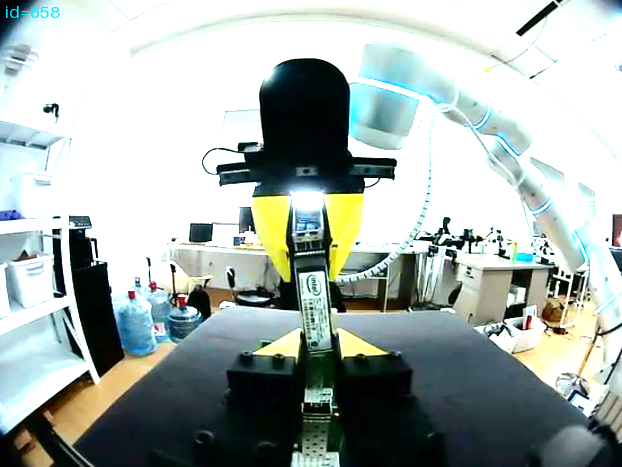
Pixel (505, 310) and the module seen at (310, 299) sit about 228 cm from each other.
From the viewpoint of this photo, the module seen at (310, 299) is 10 cm away.
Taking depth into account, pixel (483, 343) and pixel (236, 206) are 306 cm apart.
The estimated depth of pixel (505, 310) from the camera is 147 cm.
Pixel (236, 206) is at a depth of 305 cm.
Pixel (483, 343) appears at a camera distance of 39 cm.
